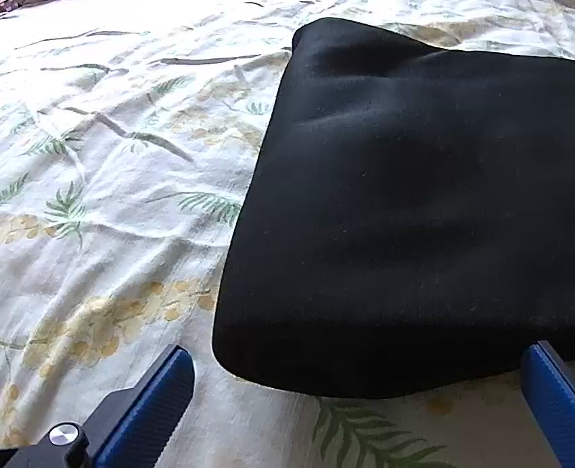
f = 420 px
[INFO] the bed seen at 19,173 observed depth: 0.257 meters
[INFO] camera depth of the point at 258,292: 0.115 meters
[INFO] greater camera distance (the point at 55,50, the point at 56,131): the point at 55,50
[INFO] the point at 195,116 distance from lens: 0.276 meters
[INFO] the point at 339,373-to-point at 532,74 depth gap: 0.087 meters
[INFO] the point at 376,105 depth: 0.179 meters
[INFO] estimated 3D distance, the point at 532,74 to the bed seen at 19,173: 0.348 meters
